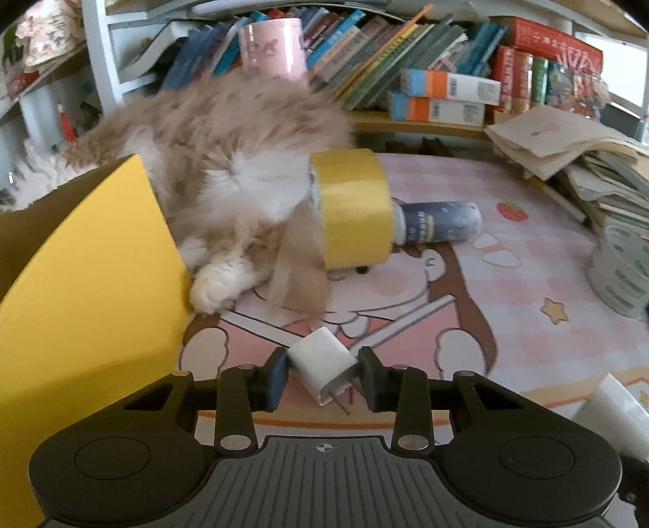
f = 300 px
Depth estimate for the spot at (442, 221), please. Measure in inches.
9.0
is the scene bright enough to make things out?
yes, the scene is well lit and most things are easy to make out.
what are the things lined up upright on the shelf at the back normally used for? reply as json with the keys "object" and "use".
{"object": "books", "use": "reading"}
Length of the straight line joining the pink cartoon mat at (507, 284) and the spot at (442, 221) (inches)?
2.9
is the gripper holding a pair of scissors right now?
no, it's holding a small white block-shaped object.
